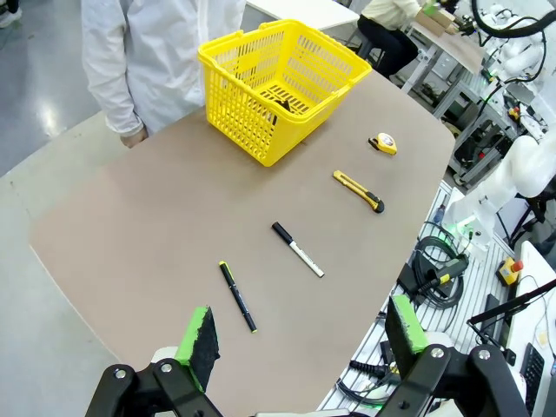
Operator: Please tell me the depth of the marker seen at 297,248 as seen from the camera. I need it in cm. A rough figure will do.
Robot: ~60 cm
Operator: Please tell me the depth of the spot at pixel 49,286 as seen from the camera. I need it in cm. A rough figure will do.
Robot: ~119 cm
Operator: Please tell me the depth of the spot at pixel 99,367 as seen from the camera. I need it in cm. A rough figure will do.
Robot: ~111 cm
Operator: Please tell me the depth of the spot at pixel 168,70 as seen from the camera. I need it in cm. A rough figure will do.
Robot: ~65 cm
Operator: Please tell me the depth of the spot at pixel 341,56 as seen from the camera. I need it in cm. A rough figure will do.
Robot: ~69 cm
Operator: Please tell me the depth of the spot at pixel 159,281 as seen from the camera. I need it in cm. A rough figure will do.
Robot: ~49 cm
